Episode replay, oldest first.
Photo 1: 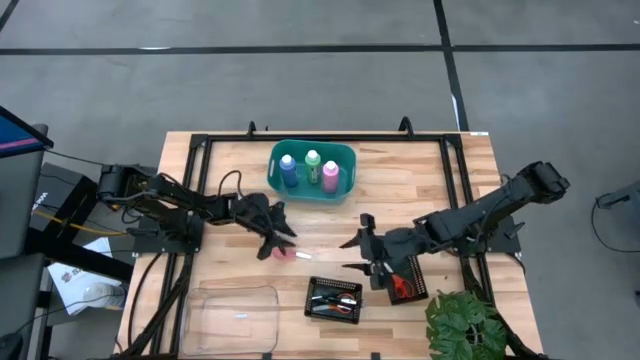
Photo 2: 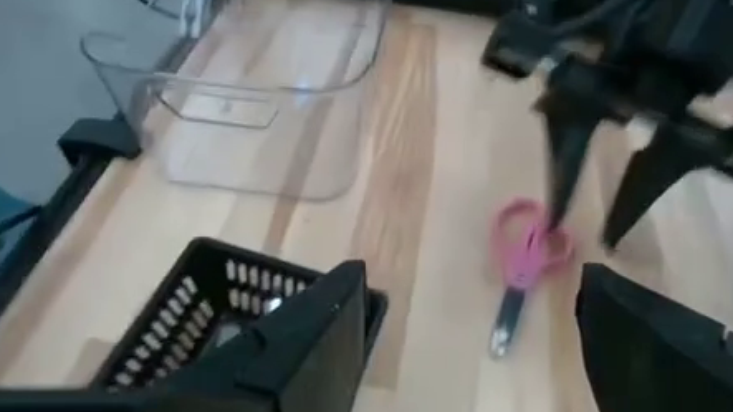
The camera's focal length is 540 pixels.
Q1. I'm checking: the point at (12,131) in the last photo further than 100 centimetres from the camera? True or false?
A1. True

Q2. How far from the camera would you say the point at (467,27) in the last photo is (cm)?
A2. 53.4 centimetres

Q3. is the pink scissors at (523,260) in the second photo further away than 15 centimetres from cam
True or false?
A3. True

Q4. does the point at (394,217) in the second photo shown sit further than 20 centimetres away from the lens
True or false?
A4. True

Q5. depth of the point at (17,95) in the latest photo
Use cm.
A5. 167.5 centimetres

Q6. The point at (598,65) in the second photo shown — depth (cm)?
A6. 27.3 centimetres

